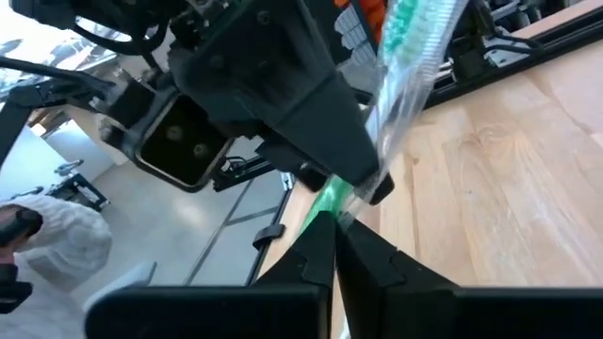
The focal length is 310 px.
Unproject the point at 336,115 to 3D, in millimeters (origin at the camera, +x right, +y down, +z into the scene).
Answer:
(11, -18, 98)

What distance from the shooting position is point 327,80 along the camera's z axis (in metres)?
0.10

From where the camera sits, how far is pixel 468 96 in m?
0.51

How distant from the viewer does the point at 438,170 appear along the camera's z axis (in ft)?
1.32

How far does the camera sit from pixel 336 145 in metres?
0.10

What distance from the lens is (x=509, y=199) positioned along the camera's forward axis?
312mm

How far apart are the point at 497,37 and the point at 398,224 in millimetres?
381

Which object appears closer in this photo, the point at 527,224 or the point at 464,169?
the point at 527,224

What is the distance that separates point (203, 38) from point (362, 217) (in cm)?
34.4

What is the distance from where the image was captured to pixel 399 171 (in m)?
0.45

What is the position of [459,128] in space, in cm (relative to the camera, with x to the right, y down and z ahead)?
(23.4, -6.3, 45.5)

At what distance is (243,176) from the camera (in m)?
0.74

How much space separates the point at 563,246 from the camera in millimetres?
249

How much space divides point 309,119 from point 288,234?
392mm

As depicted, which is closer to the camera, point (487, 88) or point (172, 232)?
point (487, 88)

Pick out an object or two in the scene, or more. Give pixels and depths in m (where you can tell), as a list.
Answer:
- green handle (331, 200): 0.104 m
- wrapped length (407, 65)

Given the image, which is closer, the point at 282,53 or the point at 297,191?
the point at 282,53

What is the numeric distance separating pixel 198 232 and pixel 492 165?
2.60m
